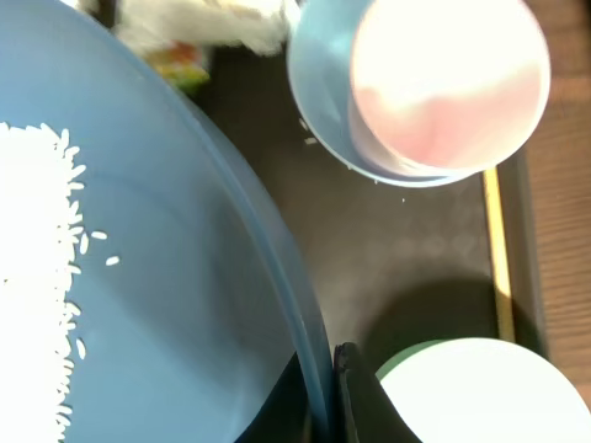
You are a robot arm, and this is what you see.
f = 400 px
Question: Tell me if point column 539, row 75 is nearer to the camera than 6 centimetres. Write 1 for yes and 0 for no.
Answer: 0

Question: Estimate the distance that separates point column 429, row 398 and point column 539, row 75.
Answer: 14.8 centimetres

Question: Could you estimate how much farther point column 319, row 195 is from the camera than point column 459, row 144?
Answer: 8.6 centimetres

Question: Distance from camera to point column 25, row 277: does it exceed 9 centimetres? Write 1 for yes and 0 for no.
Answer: 1

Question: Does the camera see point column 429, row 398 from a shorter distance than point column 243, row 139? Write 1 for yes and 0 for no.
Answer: 1

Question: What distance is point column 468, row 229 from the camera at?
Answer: 22.7 centimetres

